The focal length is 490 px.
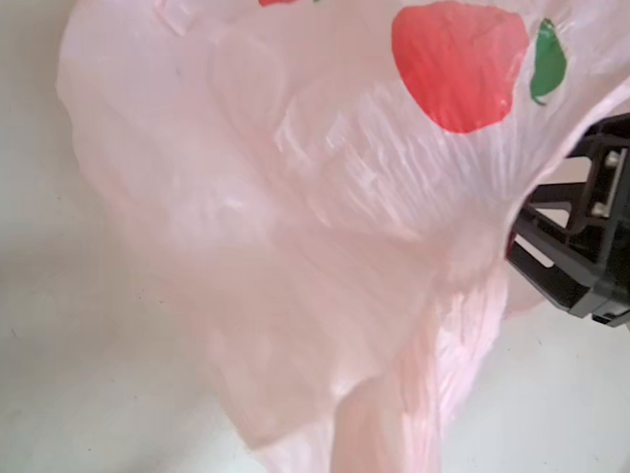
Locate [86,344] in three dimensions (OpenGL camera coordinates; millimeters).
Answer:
(-100, -47, -240)

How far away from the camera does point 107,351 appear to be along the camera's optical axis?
24.2 cm

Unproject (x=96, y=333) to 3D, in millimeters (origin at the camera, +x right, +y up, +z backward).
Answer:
(-97, -43, -244)

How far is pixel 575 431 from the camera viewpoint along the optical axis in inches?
14.60

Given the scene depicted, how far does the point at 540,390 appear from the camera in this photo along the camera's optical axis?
0.373 metres

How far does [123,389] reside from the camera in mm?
238

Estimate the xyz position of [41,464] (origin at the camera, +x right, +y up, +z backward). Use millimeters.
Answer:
(-107, -87, -213)

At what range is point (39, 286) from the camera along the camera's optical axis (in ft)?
0.798

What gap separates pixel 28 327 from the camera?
0.768 feet

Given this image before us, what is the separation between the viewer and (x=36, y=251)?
0.250 metres

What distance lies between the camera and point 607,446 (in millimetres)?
383

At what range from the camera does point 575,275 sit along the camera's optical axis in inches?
6.97
